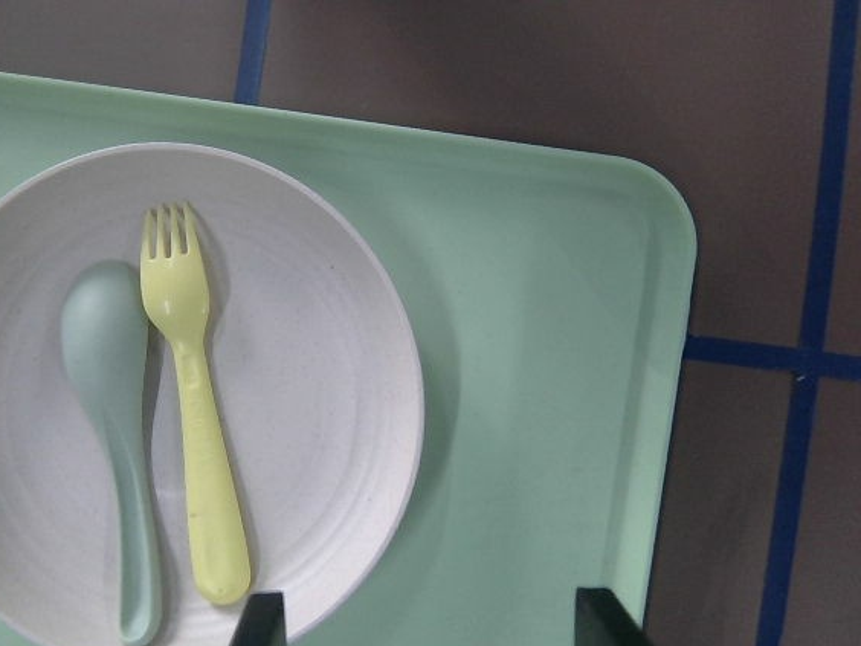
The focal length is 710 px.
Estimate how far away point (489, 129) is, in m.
0.269
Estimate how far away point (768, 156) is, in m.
0.266
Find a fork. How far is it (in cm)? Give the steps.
Position in the image: (174, 275)
Endpoints: (162, 204), (221, 603)
Span in the image = √((221 − 162)² + (603 − 204)²) = 403 px
True span ≈ 14.8 cm
Depth = focal length × true span / span in the image = 710 × 14.8 / 403 = 26.1 cm
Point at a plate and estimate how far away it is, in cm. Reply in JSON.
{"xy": [316, 365], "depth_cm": 26.4}
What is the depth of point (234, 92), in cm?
27.2
